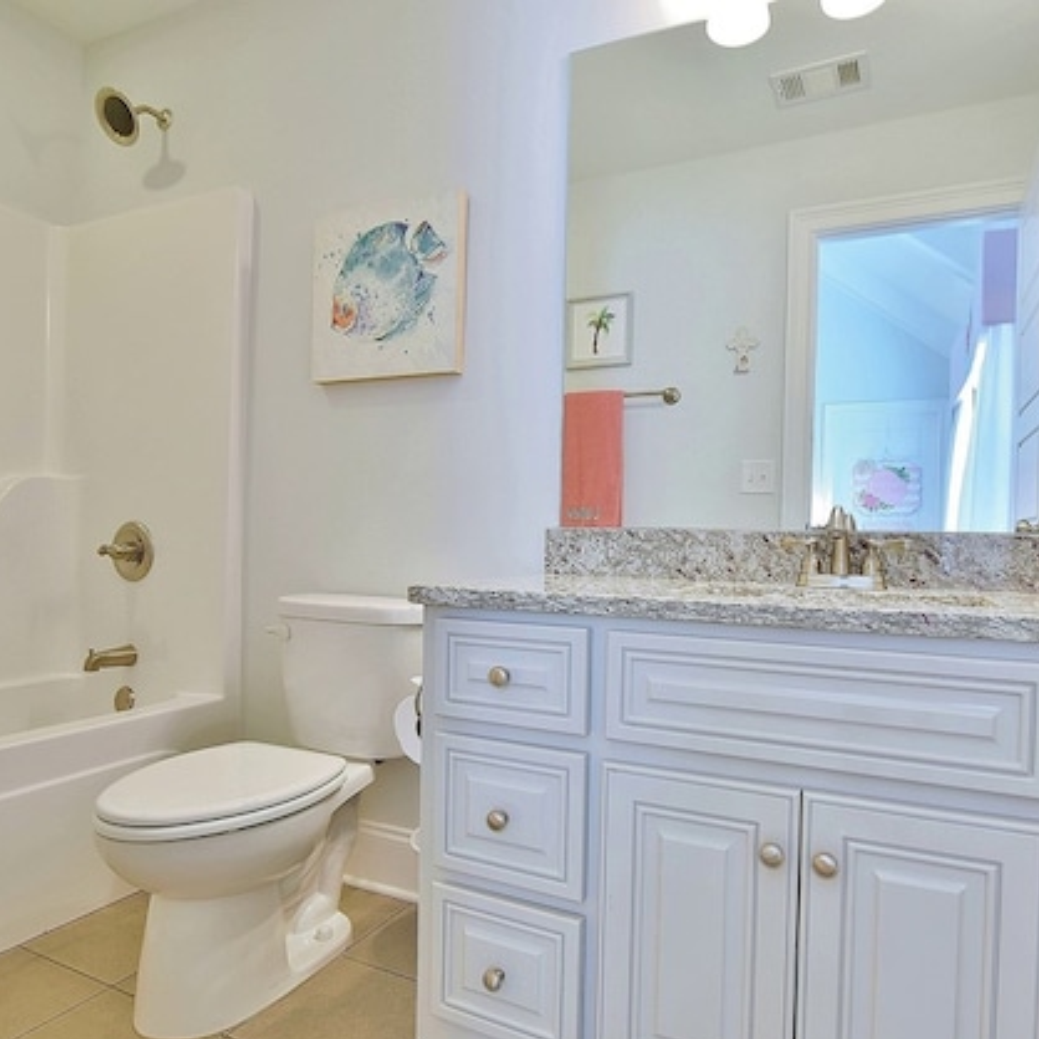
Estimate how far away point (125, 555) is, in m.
2.24
